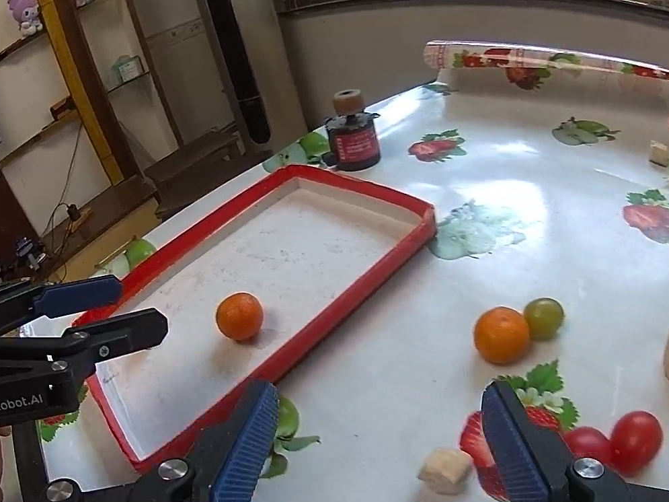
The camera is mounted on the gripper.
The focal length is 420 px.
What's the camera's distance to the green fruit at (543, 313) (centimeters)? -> About 24.7 centimeters from the camera.
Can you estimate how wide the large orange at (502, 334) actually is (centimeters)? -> Around 3.5 centimeters across.
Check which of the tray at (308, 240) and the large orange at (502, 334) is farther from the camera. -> The tray is further.
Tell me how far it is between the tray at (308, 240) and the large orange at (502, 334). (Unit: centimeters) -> Roughly 21.1 centimeters in a straight line.
